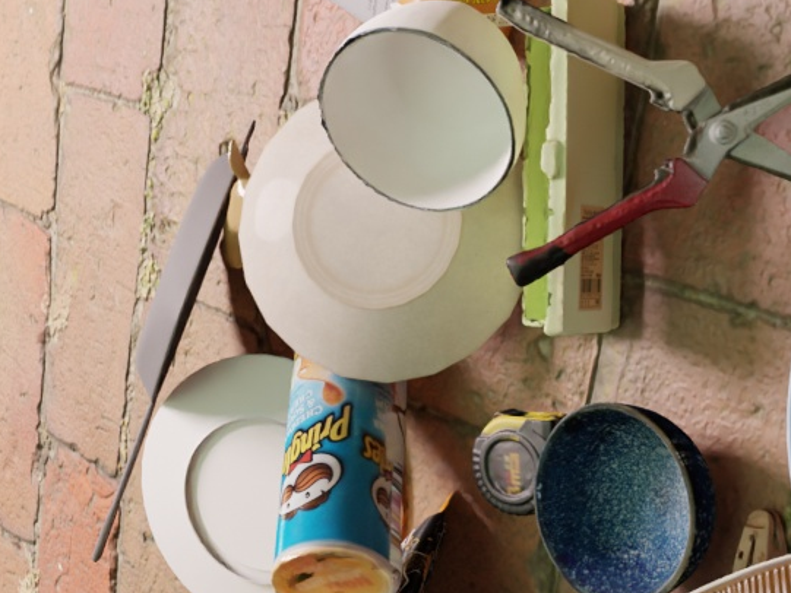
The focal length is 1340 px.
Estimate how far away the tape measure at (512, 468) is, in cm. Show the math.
Edges: (530, 411), (500, 512)
Real span: about 6.5 cm
Span in the image = sqrt((530 - 500)^2 + (512 - 411)^2) = 105 px
Depth = focal length * real span / span in the image = 1340 * 6.5 / 105 = 83.0 cm
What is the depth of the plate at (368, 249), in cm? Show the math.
Edges: (238, 242), (519, 242)
Real span: about 17.2 cm
Span in the image = 519 - 238 = 281 px
Depth = focal length * real span / span in the image = 1340 * 17.2 / 281 = 82.0 cm
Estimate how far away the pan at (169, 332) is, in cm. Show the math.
Edges: (253, 123), (90, 561)
Real span: about 34.0 cm
Span in the image = sqrt((253 - 90)^2 + (561 - 123)^2) = 467 px
Depth = focal length * real span / span in the image = 1340 * 34.0 / 467 = 97.6 cm
